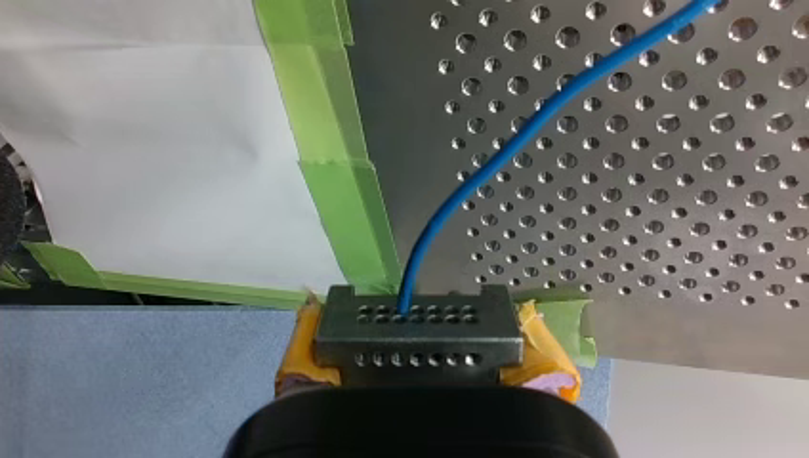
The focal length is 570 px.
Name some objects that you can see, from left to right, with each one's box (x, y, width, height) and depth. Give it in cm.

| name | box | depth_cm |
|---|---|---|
| white paper sheet | [0, 0, 345, 292] | 34.3 |
| black round object | [0, 156, 25, 107] | 41.4 |
| green tape | [0, 263, 31, 27] | 51.6 |
| green tape | [25, 242, 282, 67] | 49.3 |
| green tape | [256, 0, 145, 294] | 26.0 |
| perforated metal plate | [349, 0, 460, 376] | 26.8 |
| green tape | [536, 300, 61, 68] | 35.0 |

